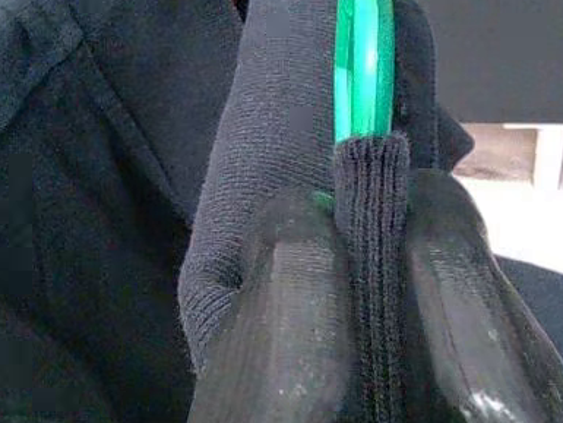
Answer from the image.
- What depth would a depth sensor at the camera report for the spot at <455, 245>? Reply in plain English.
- It's roughly 7.0 cm from the lens.
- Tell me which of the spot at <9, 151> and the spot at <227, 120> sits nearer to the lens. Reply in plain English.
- The spot at <227, 120>.
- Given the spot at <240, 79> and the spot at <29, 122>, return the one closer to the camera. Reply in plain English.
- The spot at <240, 79> is closer.
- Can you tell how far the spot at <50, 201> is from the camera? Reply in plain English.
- I'd say 18.1 cm.
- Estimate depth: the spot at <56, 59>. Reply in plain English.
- Roughly 17.3 cm.
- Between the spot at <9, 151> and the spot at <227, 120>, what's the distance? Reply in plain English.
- I get 8.4 cm.
